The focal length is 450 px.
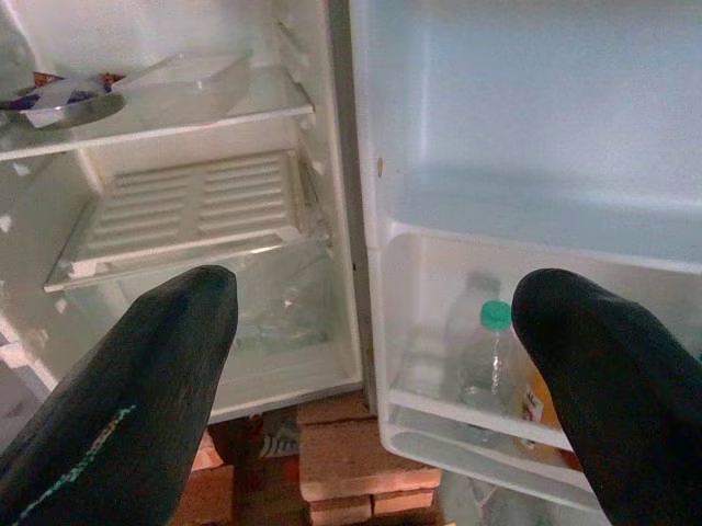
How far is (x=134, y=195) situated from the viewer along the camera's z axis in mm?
661

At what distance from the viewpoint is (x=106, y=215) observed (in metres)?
0.628

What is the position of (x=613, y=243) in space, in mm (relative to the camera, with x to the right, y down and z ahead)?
(176, -14, 307)

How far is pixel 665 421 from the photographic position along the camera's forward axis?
60 millimetres

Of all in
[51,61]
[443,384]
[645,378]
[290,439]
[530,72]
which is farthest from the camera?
[290,439]

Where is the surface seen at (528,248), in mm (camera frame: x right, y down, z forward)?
(121, -11, 318)

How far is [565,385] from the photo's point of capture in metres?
0.085

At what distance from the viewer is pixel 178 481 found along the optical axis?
0.239 feet

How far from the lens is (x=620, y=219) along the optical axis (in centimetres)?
32.4

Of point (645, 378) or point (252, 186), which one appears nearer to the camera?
point (645, 378)

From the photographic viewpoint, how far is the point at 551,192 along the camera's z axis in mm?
348

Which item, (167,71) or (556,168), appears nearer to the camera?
(556,168)

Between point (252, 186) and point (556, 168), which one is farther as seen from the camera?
point (252, 186)

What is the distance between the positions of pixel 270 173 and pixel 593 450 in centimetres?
64.9

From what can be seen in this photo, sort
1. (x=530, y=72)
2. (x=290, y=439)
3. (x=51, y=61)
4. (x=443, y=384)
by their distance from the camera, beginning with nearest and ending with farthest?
(x=530, y=72)
(x=443, y=384)
(x=51, y=61)
(x=290, y=439)

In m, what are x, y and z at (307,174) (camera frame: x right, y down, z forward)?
(-0.071, -0.130, 0.659)

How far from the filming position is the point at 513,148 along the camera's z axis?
0.344 m

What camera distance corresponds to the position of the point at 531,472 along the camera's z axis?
0.470 metres

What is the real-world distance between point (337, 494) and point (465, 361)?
0.314m

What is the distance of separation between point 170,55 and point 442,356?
22.04 inches

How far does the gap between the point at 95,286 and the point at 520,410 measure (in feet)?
1.885

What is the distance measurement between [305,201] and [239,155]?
0.190m

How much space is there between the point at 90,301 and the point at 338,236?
389mm
